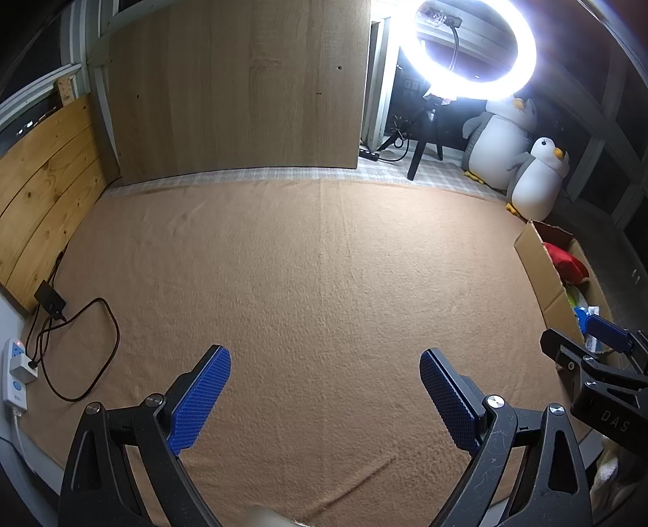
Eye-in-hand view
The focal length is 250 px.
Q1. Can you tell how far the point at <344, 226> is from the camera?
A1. 36.1 cm

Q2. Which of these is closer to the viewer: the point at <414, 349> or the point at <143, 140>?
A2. the point at <414, 349>

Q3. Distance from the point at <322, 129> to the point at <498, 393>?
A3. 50.5 cm

